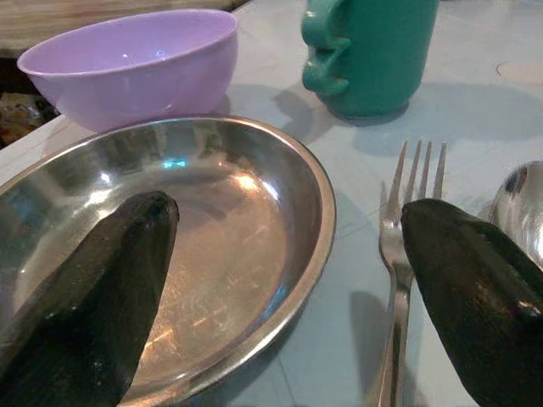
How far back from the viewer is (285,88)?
0.292 metres

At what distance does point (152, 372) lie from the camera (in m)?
0.120

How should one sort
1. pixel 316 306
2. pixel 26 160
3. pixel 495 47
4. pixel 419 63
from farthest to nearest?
pixel 495 47, pixel 26 160, pixel 419 63, pixel 316 306

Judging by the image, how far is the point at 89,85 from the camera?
17.6 centimetres

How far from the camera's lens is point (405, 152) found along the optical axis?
0.662 feet

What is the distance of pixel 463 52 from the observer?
0.311 metres

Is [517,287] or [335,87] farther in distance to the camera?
[335,87]

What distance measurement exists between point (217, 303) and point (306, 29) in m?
0.139

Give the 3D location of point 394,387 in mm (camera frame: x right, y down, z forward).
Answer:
(38, 59, 107)

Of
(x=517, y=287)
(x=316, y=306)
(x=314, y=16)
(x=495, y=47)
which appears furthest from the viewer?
(x=495, y=47)

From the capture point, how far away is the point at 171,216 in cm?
9.5

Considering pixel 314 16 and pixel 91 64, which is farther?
pixel 91 64

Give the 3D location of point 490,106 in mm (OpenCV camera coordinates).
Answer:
(150, -63, 235)

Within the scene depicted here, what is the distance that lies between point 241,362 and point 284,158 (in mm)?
97

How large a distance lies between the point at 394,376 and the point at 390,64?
0.161 m

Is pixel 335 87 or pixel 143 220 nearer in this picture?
pixel 143 220

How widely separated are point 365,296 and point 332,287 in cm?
1.3

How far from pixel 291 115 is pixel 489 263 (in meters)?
0.205

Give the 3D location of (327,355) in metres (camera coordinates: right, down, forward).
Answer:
(0.019, 0.053, 0.116)

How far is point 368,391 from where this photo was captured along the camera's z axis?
0.106 m

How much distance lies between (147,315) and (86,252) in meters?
0.021

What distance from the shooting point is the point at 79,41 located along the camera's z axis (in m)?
0.256

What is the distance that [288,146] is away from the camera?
16.2 cm
